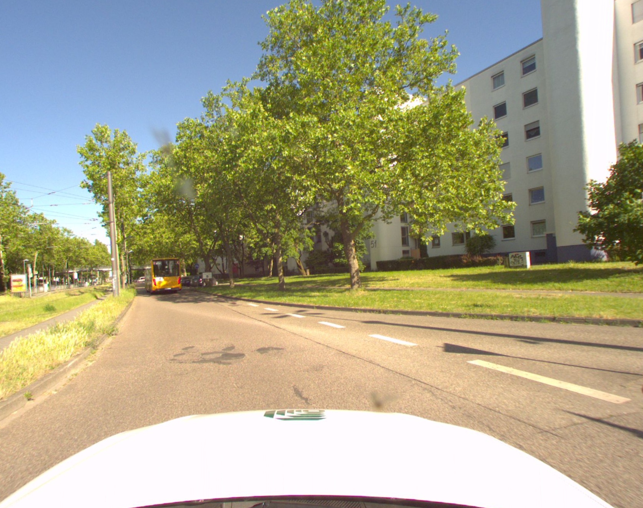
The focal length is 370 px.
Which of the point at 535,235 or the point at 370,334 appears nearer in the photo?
the point at 370,334

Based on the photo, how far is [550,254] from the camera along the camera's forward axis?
30324 millimetres

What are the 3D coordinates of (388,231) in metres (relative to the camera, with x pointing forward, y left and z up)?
(43.64, -7.40, 2.49)

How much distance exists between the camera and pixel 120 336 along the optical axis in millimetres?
9347

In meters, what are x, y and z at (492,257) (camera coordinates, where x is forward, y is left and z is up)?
(31.24, -13.49, -0.33)

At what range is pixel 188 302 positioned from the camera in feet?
69.0

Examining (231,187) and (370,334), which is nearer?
(370,334)

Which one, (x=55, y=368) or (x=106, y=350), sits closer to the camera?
(x=55, y=368)

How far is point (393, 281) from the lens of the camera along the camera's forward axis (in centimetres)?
2671

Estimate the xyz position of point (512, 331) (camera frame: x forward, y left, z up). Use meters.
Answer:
(8.40, -4.05, -1.66)

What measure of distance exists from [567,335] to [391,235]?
3631 cm

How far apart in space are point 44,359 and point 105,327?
4.30 meters

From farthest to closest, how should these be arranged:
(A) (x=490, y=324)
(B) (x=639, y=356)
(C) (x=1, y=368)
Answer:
(A) (x=490, y=324), (B) (x=639, y=356), (C) (x=1, y=368)

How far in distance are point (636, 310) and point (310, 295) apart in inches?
508

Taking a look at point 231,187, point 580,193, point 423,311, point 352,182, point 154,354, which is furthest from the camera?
point 580,193

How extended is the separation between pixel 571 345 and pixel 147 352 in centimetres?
798

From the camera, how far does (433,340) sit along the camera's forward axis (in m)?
7.66

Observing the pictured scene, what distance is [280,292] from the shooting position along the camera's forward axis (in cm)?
2246

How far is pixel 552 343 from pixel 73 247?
233ft

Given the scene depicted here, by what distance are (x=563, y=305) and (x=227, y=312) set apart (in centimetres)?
1115

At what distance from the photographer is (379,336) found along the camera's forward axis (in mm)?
8321

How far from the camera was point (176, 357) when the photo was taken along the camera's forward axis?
6835mm

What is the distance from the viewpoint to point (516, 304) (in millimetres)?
11733
